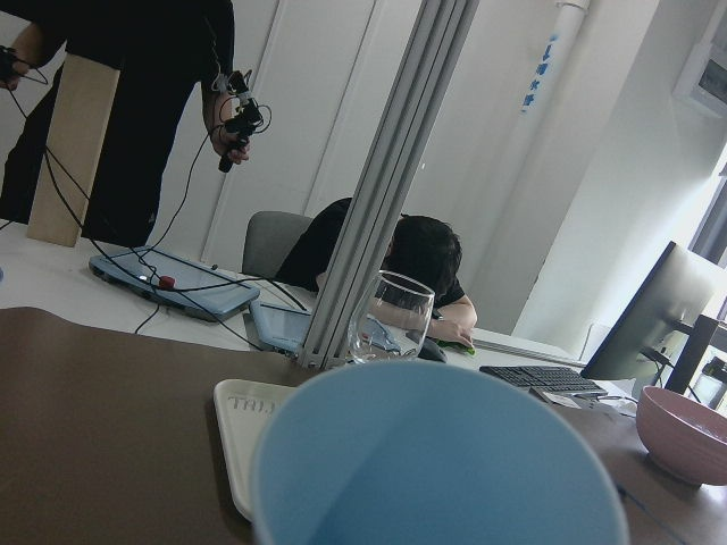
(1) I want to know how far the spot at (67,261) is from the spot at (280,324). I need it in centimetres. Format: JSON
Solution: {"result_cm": 44.0}
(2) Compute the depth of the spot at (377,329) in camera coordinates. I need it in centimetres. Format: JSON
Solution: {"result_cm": 51.5}
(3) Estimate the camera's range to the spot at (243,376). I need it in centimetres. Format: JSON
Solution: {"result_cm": 63.8}
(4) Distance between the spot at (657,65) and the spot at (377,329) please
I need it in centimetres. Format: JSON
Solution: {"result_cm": 237.8}
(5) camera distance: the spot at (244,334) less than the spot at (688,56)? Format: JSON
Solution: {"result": true}
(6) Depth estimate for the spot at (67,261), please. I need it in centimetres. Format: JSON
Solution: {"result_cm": 104.9}
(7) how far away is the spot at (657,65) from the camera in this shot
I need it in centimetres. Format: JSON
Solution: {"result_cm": 228.5}
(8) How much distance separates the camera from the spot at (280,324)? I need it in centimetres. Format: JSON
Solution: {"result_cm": 105.3}
